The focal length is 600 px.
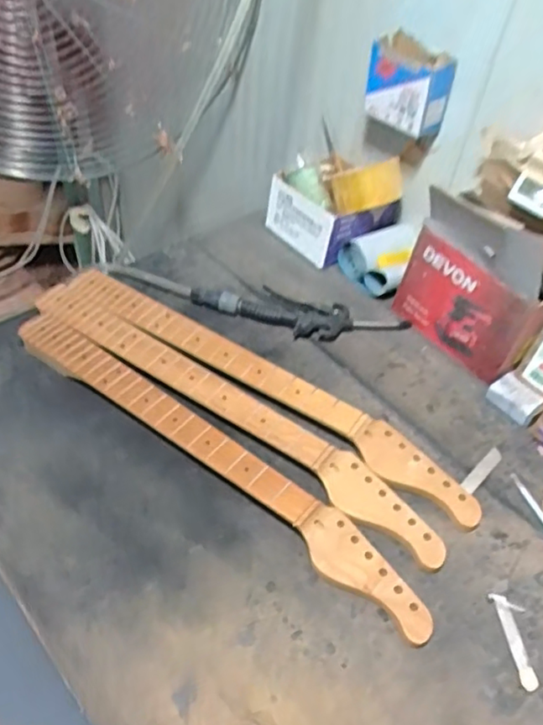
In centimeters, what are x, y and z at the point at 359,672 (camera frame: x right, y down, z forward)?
(9.0, 31.5, 56.9)

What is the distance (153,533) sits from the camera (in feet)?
2.160

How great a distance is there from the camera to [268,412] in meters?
0.763

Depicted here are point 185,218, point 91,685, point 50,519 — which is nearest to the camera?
point 91,685

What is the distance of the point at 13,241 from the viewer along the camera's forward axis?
1861mm

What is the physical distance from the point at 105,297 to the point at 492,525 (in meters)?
0.607

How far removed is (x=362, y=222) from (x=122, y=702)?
30.65 inches

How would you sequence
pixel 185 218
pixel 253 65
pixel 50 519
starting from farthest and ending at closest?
pixel 185 218 > pixel 253 65 > pixel 50 519

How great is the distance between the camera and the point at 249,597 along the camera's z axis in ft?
2.011

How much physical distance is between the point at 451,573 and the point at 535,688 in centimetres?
14.0

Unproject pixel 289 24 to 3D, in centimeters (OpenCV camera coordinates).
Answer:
(2.6, -56.0, 115.5)

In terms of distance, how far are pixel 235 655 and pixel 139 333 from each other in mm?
459

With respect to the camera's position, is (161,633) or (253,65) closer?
(161,633)

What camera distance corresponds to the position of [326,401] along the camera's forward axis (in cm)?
79.0

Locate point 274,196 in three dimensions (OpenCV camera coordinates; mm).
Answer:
(2, -260, 1049)

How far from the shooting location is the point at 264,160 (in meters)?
1.345

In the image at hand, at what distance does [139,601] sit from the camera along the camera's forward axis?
60.2cm

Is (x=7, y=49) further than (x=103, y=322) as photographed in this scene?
Yes

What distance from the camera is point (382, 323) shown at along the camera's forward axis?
93.0 cm

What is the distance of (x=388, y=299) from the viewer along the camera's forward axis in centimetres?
96.9

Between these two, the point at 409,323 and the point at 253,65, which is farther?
the point at 253,65

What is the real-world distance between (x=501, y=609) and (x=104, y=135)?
3.545ft

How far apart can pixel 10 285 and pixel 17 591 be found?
1.424 meters
